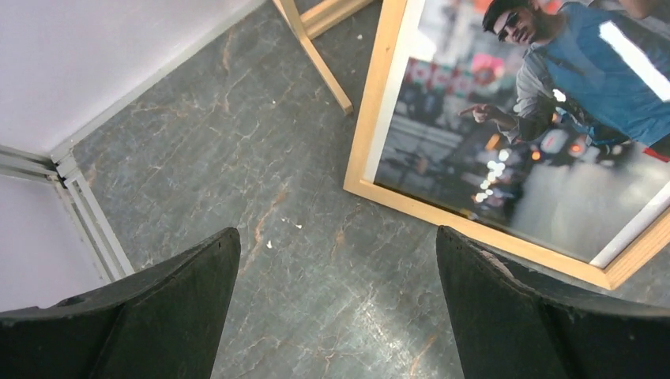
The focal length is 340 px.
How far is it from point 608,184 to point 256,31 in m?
0.497

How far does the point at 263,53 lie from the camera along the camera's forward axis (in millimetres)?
517

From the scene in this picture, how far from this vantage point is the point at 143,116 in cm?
52.7

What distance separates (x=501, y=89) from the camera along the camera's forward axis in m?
0.310

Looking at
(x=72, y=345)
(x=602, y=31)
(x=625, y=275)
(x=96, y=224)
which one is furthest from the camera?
(x=96, y=224)

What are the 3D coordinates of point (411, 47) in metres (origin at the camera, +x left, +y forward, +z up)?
(-0.066, 0.316, 0.133)

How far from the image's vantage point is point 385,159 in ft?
1.307

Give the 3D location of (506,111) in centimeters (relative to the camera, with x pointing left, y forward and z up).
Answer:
(-15.7, 32.0, 7.4)

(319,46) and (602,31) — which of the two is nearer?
(602,31)

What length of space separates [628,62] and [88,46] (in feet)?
1.990

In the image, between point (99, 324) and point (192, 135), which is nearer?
point (99, 324)

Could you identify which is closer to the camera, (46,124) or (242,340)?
(242,340)

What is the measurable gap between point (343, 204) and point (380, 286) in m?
0.116

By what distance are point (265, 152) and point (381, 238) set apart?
7.95 inches

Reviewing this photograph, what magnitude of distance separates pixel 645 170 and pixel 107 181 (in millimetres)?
663

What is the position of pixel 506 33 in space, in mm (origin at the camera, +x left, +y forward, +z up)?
(-139, 284, 132)

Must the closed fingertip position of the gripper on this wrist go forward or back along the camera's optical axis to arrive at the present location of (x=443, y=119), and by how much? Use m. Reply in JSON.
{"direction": "forward", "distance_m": 0.196}

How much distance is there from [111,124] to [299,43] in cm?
32.1

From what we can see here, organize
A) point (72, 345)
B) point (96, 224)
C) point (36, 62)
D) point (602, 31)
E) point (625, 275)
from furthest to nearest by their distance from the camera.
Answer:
point (96, 224)
point (36, 62)
point (625, 275)
point (602, 31)
point (72, 345)

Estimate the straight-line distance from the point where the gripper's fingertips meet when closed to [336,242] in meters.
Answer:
0.306

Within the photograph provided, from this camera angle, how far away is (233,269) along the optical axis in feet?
0.454

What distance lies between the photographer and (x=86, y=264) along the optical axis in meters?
0.515

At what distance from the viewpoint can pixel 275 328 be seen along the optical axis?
0.442m

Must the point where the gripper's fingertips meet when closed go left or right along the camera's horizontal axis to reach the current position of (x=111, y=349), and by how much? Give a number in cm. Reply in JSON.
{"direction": "left", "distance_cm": 4.2}

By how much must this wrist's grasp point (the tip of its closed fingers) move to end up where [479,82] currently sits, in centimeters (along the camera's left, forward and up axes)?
(-13.0, 16.4, 11.8)

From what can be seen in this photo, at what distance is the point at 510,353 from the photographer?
0.082 m

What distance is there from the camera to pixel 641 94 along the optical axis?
0.274 m
